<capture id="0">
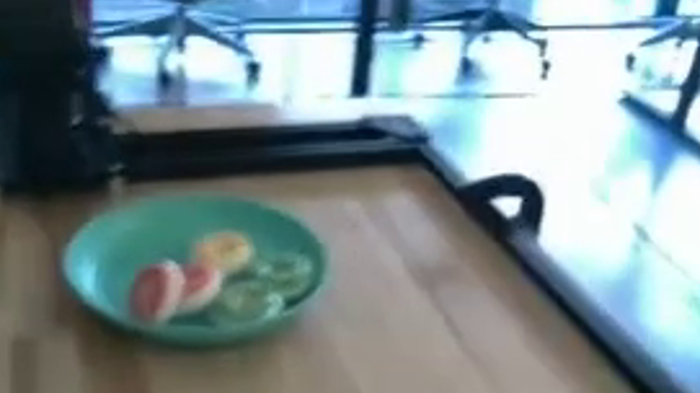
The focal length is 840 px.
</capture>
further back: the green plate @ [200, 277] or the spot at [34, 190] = spot at [34, 190]
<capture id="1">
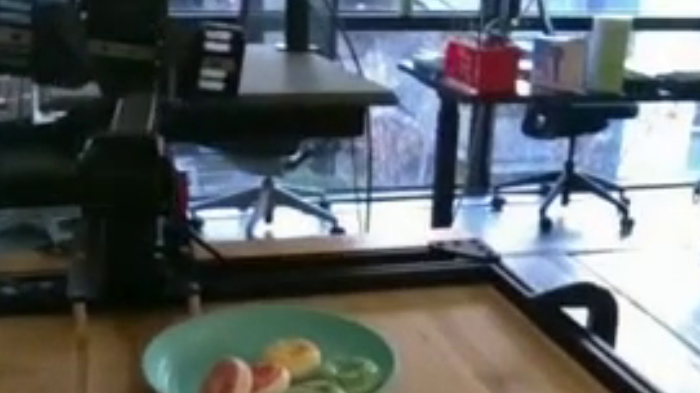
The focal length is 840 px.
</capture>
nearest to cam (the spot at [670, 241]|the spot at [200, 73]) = spot at [200, 73]
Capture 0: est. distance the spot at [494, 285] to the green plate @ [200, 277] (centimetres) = 24
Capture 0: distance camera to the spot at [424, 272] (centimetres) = 70
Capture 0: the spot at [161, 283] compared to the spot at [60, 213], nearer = spot at [161, 283]
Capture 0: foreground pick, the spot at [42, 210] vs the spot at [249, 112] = spot at [42, 210]
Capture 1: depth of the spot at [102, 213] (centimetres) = 78
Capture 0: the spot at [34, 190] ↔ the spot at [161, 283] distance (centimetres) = 24
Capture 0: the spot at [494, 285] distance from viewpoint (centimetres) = 69
